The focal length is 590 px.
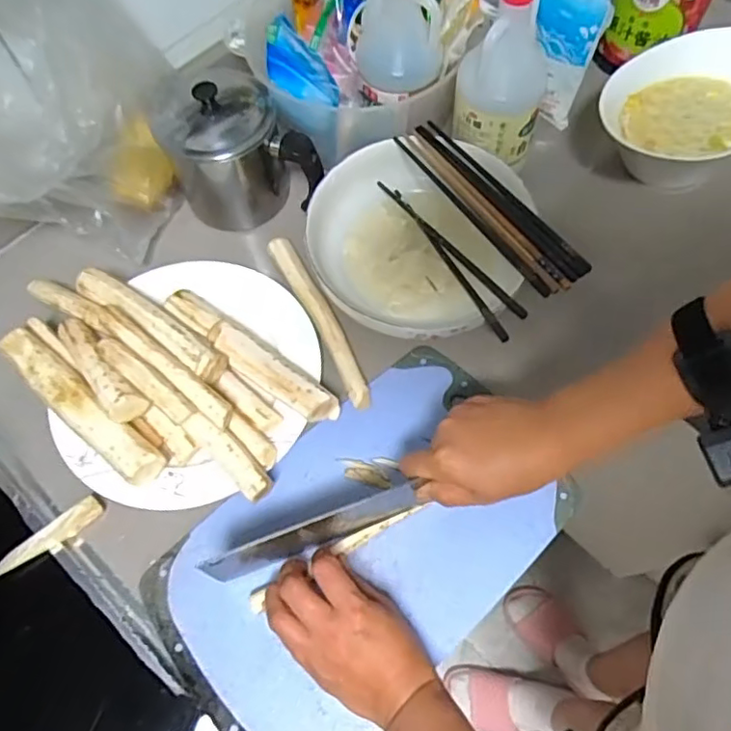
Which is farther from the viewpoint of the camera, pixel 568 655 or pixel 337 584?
pixel 568 655

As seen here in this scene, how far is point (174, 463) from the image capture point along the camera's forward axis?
1.725 feet

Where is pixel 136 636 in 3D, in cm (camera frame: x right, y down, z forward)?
(-18.3, 21.7, 47.9)

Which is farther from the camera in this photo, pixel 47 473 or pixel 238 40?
pixel 238 40

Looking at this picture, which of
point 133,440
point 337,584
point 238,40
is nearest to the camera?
point 337,584

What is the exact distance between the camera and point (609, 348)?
61.4cm

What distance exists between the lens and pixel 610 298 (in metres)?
0.634

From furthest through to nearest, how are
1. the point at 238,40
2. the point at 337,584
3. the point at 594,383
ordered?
the point at 238,40 → the point at 337,584 → the point at 594,383

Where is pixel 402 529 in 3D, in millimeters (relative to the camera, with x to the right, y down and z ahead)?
(32, 142, 509)

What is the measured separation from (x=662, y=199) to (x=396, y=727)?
59.2 cm

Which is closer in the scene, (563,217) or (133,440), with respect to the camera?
(133,440)

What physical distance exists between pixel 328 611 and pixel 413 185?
0.441 m

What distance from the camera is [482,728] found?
3.491 ft

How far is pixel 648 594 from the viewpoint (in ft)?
3.819

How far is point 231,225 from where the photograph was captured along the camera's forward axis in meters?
0.652

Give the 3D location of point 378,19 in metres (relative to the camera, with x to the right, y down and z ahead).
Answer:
(0.012, -0.323, 0.544)

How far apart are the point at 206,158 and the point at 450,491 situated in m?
0.378

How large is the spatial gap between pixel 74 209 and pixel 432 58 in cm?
37.9

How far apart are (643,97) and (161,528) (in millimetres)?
665

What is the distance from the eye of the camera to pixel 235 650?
475mm

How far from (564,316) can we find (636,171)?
0.192 metres

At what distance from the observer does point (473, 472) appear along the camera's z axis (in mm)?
411

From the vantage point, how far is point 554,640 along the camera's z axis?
114.9 centimetres
